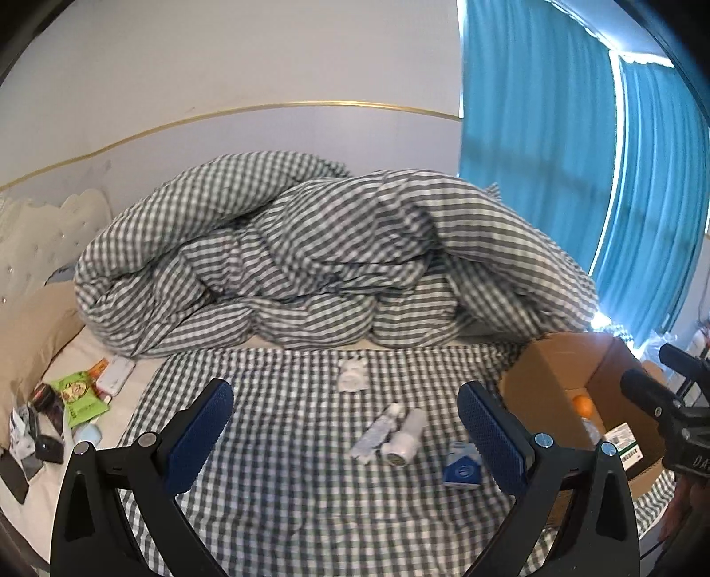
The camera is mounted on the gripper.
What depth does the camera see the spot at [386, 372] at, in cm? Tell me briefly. Approximately 50.5 cm.
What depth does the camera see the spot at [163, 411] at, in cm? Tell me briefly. Approximately 39.3 cm.
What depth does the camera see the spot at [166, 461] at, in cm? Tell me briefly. Approximately 5.8 cm.
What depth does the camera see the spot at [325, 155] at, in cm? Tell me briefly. Approximately 114.3 cm.
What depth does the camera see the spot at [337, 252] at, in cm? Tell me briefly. Approximately 46.4 cm.
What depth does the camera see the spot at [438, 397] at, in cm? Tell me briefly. Approximately 44.9 cm.
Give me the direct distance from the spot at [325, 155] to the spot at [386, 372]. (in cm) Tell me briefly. They're about 105.5 cm apart.
